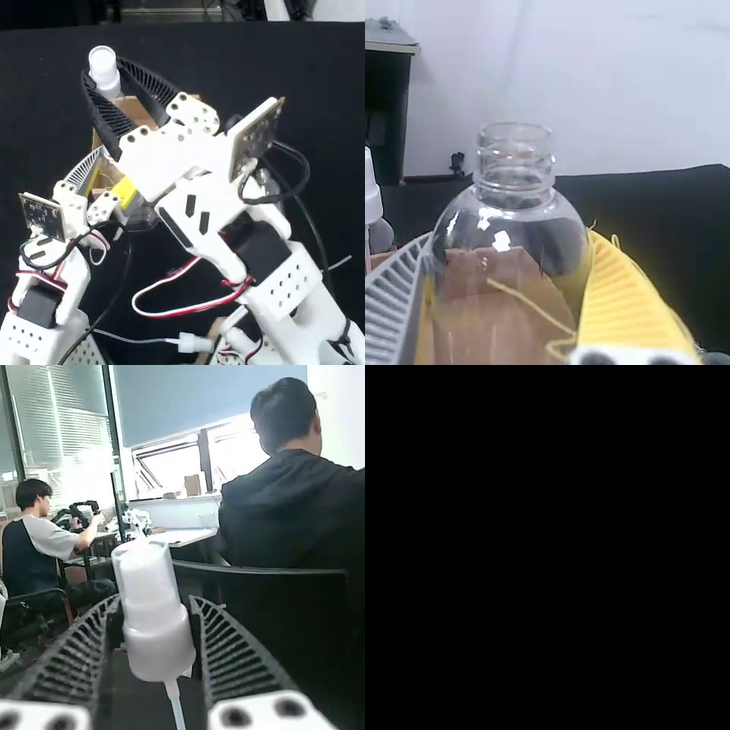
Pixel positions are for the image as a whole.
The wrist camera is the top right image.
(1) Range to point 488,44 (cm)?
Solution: approximately 156.9 cm
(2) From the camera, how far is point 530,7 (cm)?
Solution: approximately 131.6 cm
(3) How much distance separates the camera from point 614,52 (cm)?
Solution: approximately 103.0 cm
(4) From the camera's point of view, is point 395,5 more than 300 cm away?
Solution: no
